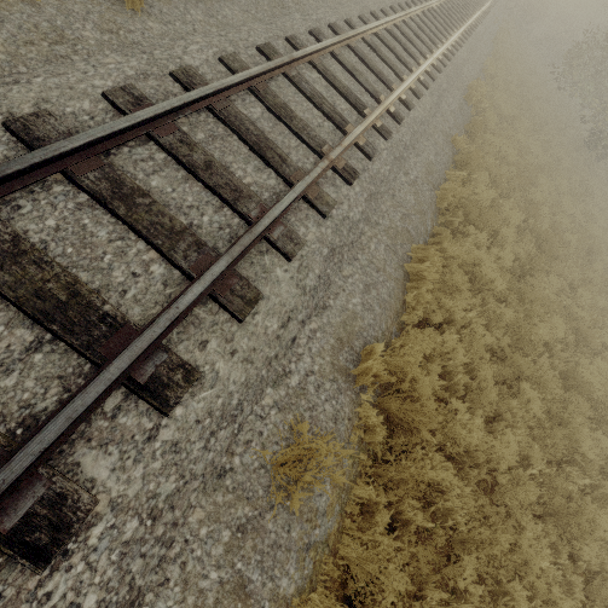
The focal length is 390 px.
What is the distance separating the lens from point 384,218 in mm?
5938

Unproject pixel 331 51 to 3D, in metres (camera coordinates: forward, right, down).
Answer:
(7.11, 0.56, -4.94)

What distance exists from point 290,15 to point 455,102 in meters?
5.89

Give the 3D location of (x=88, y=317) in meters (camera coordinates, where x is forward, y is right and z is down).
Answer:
(2.92, -1.52, 0.08)

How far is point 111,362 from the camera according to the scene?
2.72m

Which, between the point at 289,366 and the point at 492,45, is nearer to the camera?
the point at 289,366

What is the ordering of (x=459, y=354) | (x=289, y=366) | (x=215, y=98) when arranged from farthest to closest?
1. (x=459, y=354)
2. (x=215, y=98)
3. (x=289, y=366)

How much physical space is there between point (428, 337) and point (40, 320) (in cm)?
436

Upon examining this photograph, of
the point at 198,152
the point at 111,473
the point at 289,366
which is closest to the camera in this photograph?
the point at 111,473

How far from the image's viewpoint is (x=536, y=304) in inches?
294

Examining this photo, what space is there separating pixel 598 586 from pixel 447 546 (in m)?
2.69

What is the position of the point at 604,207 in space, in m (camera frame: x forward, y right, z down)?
(16.29, 13.80, -4.43)

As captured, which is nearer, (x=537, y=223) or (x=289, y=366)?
(x=289, y=366)

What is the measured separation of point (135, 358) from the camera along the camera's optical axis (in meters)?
2.80

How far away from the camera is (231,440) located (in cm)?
329

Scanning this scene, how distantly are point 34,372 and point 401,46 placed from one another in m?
11.2

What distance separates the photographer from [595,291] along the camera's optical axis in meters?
10.0

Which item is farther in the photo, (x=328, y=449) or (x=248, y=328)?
(x=248, y=328)

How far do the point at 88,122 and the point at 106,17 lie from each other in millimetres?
2006

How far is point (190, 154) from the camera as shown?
4.08m

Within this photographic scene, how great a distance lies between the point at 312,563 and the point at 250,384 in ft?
5.16

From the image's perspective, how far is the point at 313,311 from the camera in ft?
14.2

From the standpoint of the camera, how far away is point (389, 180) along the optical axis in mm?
6449
